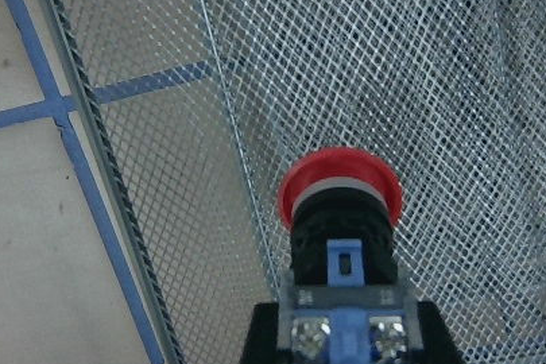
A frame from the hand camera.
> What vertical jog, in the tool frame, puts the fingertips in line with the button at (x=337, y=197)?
Up: 3.2 cm
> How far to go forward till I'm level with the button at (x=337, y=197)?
About 2.8 cm
